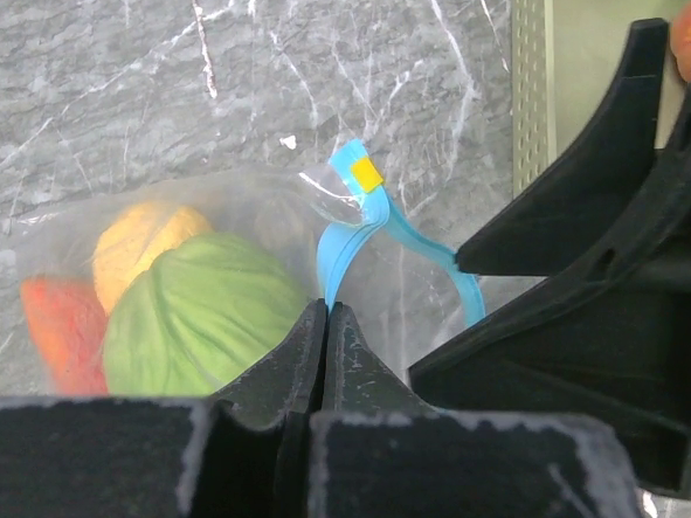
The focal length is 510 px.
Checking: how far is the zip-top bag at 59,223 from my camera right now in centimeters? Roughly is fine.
36 centimeters
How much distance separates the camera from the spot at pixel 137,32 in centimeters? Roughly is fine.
38 centimeters
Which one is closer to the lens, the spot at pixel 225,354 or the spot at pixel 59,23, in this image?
the spot at pixel 225,354
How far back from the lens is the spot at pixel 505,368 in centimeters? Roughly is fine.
15 centimeters
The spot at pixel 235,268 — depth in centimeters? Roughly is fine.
23 centimeters
